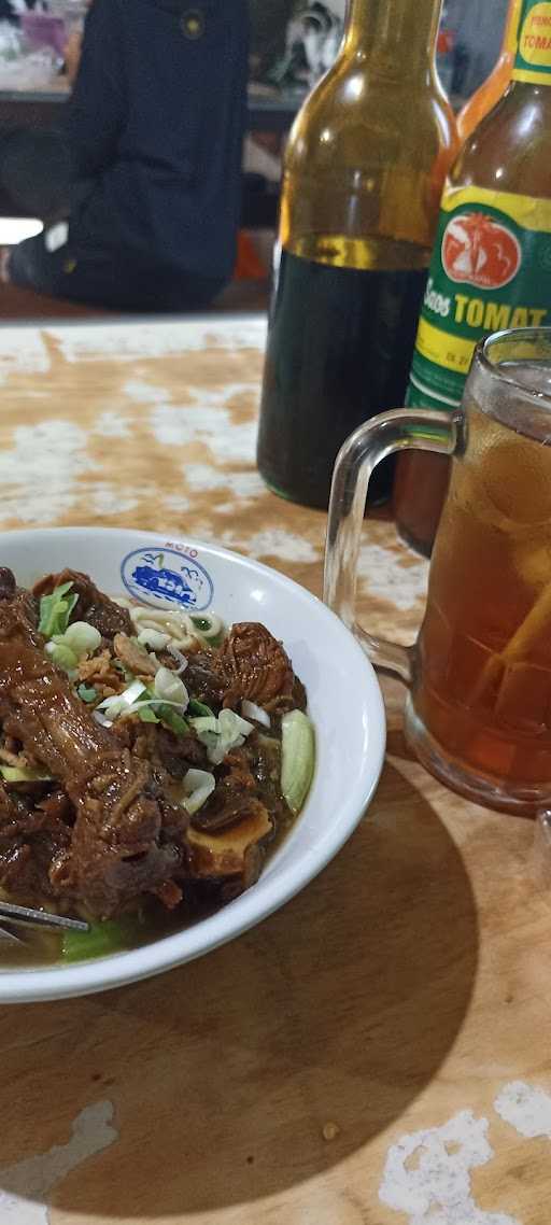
what length is the sliced green onion @ [296, 758]
Answer in inches. A rough figure will do.

1 inch end to end.

teleop here, will the sliced green onion @ [296, 758] fit between the pads at 0.8 inches open? Answer yes or no.

Yes

how far away is the mug handle from the camera in this shot
Answer in inches. A rough figure will do.

It's roughly 17 inches from the lens.

Depth to the sliced green onion @ [296, 758], please. Answer in inches. A rough figure will do.

The sliced green onion @ [296, 758] sits about 15 inches away.

